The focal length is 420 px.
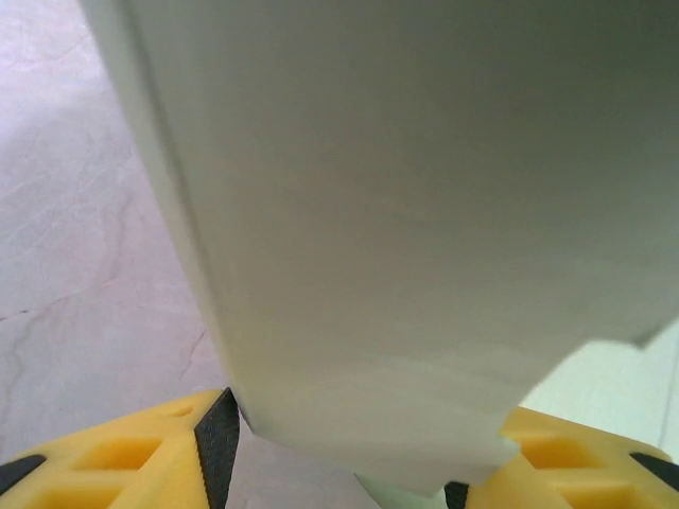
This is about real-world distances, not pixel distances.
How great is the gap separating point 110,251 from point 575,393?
0.187 m

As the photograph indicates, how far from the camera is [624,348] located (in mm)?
163

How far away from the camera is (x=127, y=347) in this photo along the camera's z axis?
0.149 meters

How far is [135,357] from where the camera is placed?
147 millimetres

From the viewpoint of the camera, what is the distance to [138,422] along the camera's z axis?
0.074 metres

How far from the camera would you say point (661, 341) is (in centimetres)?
16.5

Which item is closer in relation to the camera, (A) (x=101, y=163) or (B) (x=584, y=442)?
(B) (x=584, y=442)

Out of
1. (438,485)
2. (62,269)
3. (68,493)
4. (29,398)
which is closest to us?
(68,493)

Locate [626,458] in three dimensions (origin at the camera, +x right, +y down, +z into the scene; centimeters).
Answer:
(4.4, 3.1, 6.2)

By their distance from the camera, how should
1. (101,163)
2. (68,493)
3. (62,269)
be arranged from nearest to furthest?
1. (68,493)
2. (62,269)
3. (101,163)

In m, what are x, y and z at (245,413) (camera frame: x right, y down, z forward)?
(-0.019, 0.035, 0.092)

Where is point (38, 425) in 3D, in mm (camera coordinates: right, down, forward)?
(-97, 56, 135)

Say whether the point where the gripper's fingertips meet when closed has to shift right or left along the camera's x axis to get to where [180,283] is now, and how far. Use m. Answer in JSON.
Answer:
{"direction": "left", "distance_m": 0.060}

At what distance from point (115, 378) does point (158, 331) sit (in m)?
0.021

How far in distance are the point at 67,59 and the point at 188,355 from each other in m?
0.176

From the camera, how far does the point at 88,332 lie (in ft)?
0.492

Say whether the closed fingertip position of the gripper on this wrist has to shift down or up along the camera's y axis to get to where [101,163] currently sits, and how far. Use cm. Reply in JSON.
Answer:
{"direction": "up", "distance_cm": 7.6}

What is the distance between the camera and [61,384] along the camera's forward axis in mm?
141

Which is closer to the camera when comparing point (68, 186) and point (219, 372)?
point (219, 372)

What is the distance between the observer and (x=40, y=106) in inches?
7.82

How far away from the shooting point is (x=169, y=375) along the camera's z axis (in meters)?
0.145

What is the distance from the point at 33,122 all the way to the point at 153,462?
0.648 ft

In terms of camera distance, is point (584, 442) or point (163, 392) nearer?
point (584, 442)

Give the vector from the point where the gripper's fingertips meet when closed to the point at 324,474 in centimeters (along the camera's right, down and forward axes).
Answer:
(-0.4, 3.6, 4.2)

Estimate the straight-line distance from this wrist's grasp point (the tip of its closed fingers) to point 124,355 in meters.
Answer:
0.093

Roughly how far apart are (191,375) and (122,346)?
0.091 feet

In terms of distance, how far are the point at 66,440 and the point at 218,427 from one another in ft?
0.083
